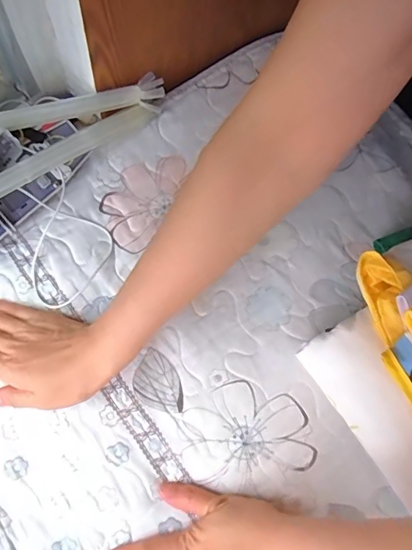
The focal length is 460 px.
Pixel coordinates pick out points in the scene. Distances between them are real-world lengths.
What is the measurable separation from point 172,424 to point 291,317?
153 millimetres

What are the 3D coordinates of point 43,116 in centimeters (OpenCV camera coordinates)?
(-16.1, -15.7, 42.8)

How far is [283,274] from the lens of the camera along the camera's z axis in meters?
0.476

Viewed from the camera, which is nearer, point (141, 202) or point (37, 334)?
point (37, 334)

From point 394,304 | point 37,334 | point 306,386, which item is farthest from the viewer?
point 306,386

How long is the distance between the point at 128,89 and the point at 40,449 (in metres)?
0.360

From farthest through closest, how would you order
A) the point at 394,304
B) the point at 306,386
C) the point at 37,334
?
the point at 306,386, the point at 37,334, the point at 394,304

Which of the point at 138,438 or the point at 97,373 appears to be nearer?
the point at 97,373

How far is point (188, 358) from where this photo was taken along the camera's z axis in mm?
441

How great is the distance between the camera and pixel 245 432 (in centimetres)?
43.1

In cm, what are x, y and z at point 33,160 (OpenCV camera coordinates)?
(-16.4, -10.9, 41.3)

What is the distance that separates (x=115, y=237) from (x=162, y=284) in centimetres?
13.4

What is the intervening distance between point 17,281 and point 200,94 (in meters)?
0.292

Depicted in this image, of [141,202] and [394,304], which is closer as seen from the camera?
[394,304]

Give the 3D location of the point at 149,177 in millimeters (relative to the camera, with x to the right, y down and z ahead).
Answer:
(-62, -106, 486)

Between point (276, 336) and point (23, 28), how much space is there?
0.381 m

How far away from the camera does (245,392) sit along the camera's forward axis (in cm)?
43.9

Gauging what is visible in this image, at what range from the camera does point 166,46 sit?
1.516 ft

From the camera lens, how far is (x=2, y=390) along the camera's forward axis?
0.403 metres

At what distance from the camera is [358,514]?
0.421 metres

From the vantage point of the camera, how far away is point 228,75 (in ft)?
1.723

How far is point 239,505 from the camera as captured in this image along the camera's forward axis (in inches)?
15.89

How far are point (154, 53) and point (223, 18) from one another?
0.286 ft
